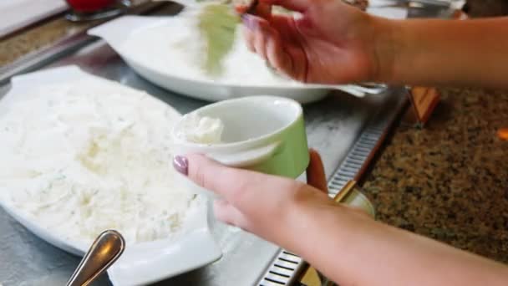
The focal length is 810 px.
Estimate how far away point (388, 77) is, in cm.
67.9
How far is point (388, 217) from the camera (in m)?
0.672
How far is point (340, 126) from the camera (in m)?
0.762
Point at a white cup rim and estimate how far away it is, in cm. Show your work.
Position in the image: (250, 140)
Endpoints: (173, 139), (302, 109)
Apparent span = sqrt((302 - 173)**2 + (139 - 109)**2) = 132 px
Actual span ~ 9.5 cm
Depth = focal length * actual span / apparent span = 810 * 9.5 / 132 = 58.3 cm
